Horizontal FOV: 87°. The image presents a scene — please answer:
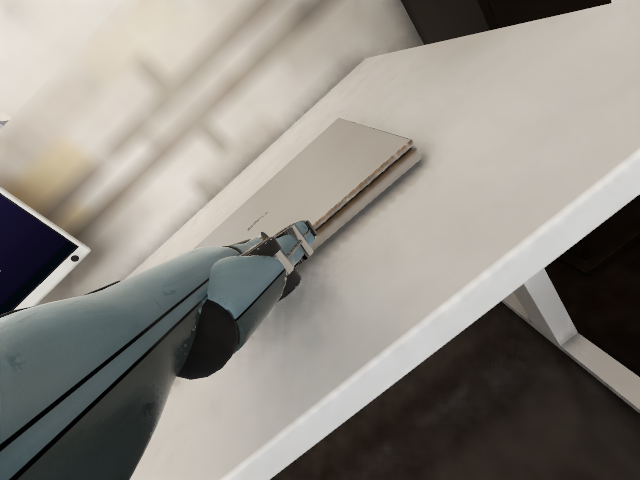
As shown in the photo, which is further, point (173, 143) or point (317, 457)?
point (317, 457)

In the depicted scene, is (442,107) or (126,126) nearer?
(442,107)

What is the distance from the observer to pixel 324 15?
2.369 ft

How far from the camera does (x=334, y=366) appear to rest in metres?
0.193

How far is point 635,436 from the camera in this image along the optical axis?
62.3 centimetres

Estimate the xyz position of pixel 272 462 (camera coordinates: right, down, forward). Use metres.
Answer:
(-0.027, 0.128, 0.192)

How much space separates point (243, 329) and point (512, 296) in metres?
1.001

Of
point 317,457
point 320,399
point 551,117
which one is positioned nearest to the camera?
point 320,399

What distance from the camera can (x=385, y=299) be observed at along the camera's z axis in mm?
203

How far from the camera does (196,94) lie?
72.9 centimetres

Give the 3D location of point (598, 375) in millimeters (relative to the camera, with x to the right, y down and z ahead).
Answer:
(577, 281, 694)

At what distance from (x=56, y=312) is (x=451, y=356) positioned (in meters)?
1.042

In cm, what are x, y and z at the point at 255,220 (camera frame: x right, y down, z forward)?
(-7.7, -2.3, 39.8)

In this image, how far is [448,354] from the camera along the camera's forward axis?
970 mm

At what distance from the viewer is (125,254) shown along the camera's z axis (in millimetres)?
837

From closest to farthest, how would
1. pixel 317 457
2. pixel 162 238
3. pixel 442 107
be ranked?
pixel 442 107 < pixel 162 238 < pixel 317 457

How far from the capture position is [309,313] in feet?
0.800

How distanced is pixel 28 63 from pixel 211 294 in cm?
83.5

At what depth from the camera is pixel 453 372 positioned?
0.925m

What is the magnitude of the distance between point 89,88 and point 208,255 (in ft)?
2.523

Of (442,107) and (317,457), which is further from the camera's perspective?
(317,457)

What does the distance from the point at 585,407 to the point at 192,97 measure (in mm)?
1061

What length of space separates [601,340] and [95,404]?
99.2cm
